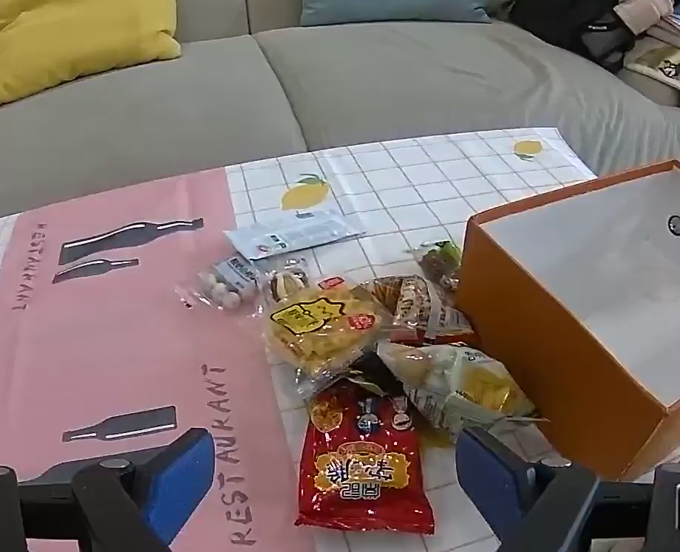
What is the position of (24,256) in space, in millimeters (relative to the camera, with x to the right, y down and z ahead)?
(-369, -27, 571)

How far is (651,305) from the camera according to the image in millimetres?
496

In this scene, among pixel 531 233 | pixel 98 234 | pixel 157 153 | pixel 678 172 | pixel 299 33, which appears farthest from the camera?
pixel 299 33

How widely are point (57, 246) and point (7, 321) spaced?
12.5 cm

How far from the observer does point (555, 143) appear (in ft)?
2.507

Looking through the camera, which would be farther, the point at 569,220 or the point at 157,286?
the point at 157,286

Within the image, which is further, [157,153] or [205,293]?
[157,153]

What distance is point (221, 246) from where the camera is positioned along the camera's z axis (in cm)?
57.2

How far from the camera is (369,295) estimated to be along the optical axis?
431 millimetres

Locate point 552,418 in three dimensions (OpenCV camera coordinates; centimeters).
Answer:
(15.7, 10.4, 37.6)

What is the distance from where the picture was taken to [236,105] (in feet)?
2.782

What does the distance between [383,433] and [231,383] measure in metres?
0.137

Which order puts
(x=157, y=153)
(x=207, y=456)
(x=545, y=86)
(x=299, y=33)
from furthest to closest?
(x=299, y=33)
(x=545, y=86)
(x=157, y=153)
(x=207, y=456)

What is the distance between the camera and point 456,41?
41.21 inches

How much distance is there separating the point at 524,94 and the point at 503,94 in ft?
0.132

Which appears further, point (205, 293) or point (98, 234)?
point (98, 234)

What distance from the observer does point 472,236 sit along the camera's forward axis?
1.351 feet

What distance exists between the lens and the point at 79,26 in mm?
951

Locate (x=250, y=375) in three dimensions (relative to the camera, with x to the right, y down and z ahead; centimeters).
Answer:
(-7.3, 8.1, 44.3)

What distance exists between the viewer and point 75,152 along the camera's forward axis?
0.753 m

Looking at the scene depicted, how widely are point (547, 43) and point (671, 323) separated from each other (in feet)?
2.770

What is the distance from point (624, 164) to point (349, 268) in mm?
657

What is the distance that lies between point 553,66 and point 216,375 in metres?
0.882
